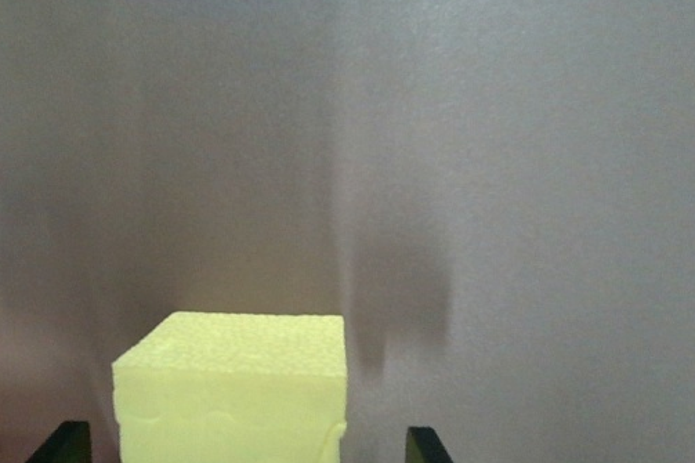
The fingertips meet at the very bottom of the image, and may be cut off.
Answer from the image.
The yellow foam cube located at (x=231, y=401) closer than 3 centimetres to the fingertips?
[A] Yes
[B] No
B
